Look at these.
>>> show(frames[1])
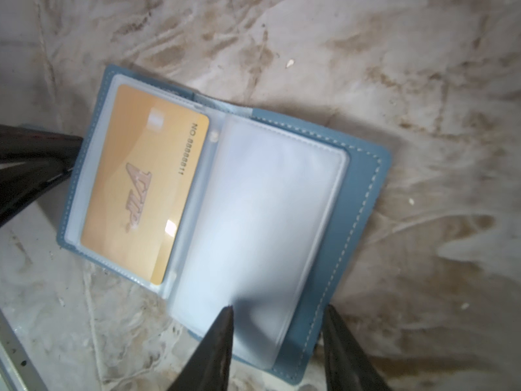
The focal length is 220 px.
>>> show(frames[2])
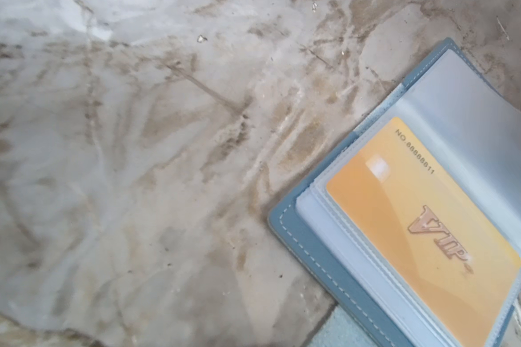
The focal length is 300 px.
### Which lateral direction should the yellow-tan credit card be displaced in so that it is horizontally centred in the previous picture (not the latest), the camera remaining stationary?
Right.

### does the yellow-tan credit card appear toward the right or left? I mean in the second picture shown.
Right.

